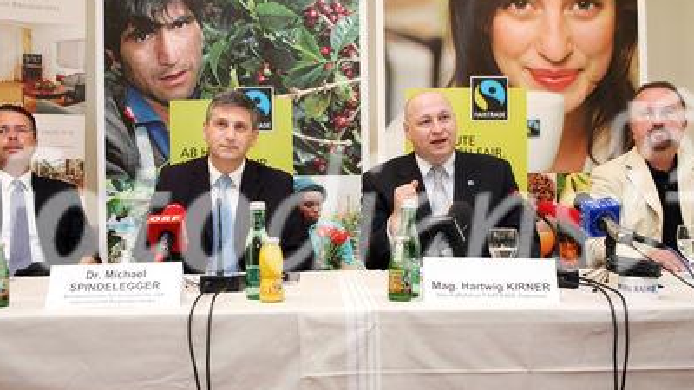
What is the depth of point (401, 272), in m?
1.309
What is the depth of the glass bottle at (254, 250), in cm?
138.3
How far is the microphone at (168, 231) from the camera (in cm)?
150.4
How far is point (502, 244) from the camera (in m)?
1.480
